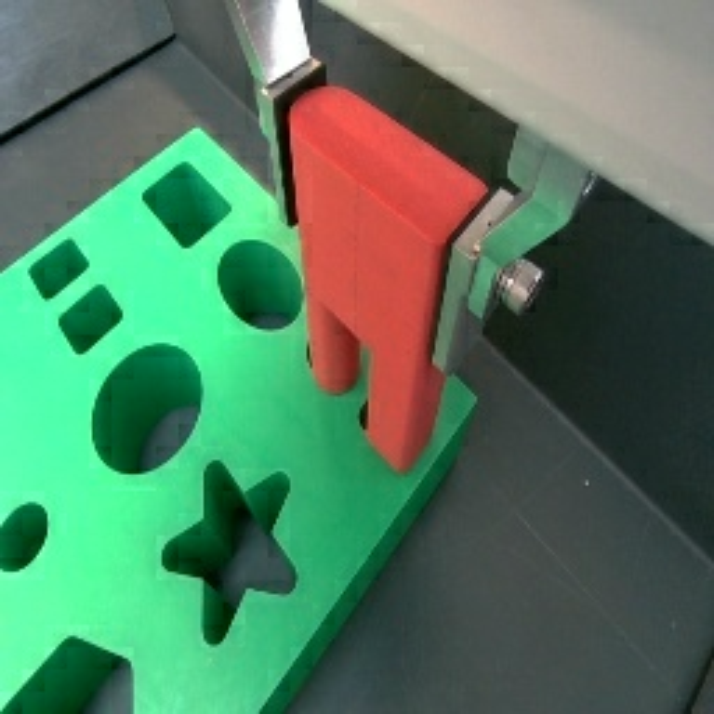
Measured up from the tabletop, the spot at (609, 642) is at 0.0 in.
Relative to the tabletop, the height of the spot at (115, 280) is 2.0 in.
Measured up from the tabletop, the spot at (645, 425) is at 1.0 in.
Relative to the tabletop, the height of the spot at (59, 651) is 1.9 in.
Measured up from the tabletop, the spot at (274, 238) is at 2.0 in.
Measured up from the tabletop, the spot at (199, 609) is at 2.0 in.
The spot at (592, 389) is 0.9 in above the tabletop.
